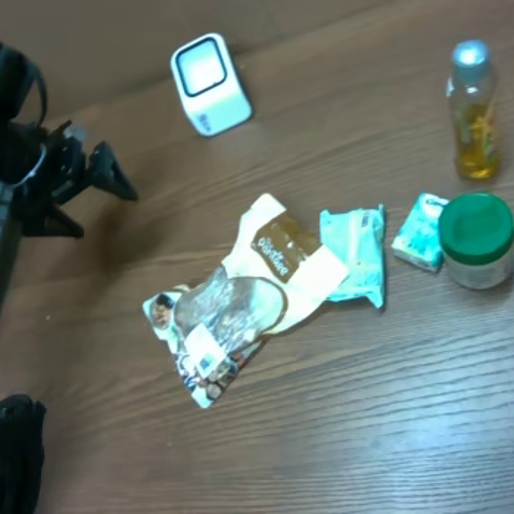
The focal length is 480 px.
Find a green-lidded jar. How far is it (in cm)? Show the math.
Position in the image: (477, 224)
Edges: (472, 193), (483, 288)
Span in pixels = sqrt((483 - 472)^2 + (288 - 193)^2) = 96 px
Physical span: about 9.2 cm
Depth = focal length * physical span / span in pixels = 480 * 9.2 / 96 = 46.0 cm
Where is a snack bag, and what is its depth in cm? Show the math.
Position in the image: (282, 271)
Edges: (172, 358), (308, 234)
Span in pixels = sqrt((308 - 172)^2 + (358 - 234)^2) = 184 px
Physical span: about 21.2 cm
Depth = focal length * physical span / span in pixels = 480 * 21.2 / 184 = 55.3 cm
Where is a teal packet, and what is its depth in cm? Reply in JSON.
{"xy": [352, 229], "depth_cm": 54.7}
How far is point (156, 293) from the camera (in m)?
0.637
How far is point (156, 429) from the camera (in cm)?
54.6
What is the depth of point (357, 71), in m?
0.691
